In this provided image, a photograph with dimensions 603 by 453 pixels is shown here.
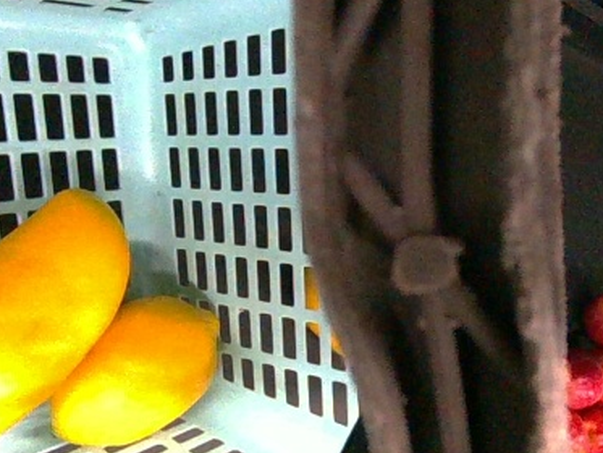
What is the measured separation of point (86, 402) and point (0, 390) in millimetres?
41

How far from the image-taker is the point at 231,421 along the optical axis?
31.5 centimetres

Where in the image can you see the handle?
[430, 262]

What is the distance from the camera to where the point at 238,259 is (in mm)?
307

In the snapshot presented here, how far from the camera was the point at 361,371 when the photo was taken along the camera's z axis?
0.232 feet

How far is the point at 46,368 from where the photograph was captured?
260 millimetres

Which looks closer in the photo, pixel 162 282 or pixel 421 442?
pixel 421 442

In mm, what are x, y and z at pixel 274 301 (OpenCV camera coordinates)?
(-12, 34, 295)

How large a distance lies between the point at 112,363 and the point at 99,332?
15mm

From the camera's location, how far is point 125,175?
1.072 ft

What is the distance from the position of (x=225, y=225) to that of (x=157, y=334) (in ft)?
0.192

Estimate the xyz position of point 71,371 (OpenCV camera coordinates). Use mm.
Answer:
(-97, 62, 280)

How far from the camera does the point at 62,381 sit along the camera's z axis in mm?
277

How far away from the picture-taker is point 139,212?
33.1cm

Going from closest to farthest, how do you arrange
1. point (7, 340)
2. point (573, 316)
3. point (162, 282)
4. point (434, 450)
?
1. point (434, 450)
2. point (7, 340)
3. point (162, 282)
4. point (573, 316)

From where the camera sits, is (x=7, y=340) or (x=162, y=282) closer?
(x=7, y=340)

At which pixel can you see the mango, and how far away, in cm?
(15, 319), 25.0 cm

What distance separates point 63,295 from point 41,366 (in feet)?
0.096

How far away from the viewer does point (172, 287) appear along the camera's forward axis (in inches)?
13.51
